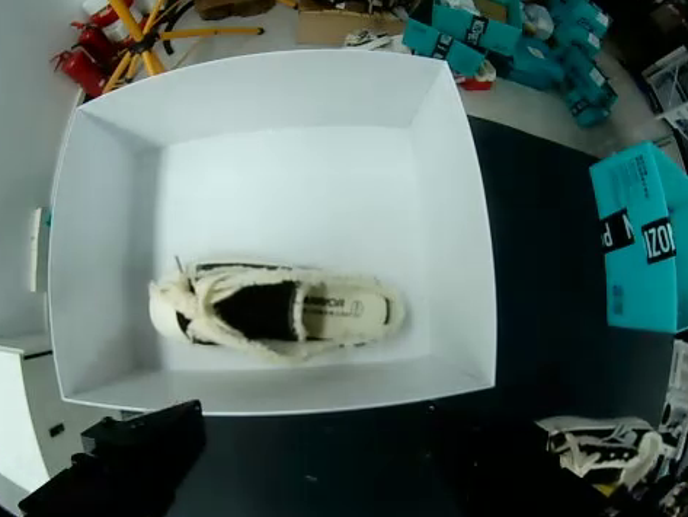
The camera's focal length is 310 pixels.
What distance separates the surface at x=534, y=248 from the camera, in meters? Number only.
0.380
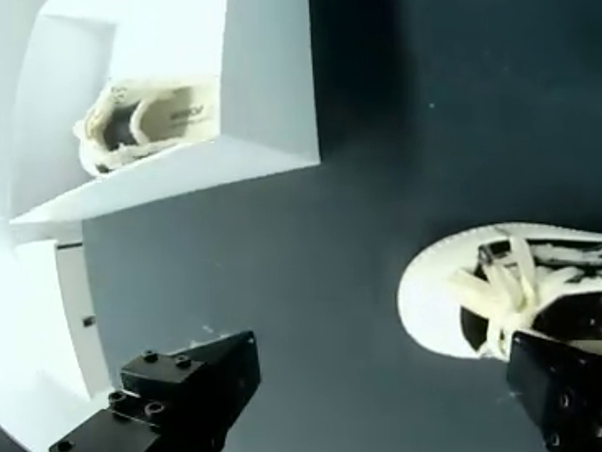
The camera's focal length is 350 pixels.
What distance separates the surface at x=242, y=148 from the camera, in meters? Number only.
0.204
